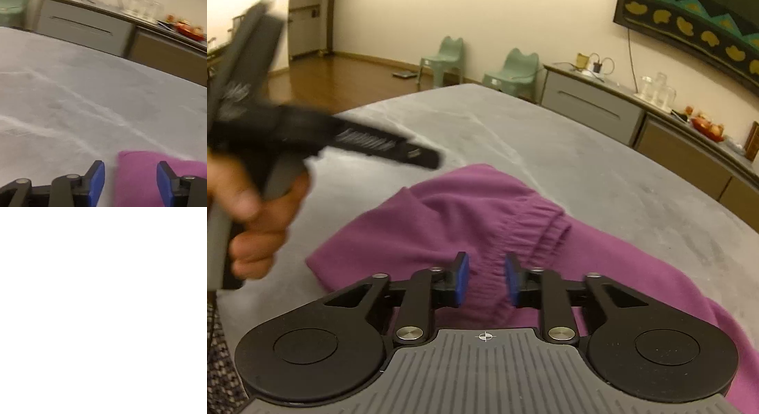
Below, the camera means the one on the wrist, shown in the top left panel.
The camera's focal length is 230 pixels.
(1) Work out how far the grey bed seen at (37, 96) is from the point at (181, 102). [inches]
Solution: 11.0 in
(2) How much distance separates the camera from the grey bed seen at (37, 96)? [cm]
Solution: 31.5 cm
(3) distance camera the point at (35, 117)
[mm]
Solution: 275 mm
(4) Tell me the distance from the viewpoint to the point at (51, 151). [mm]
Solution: 235 mm
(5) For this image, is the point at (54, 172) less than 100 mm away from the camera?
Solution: no
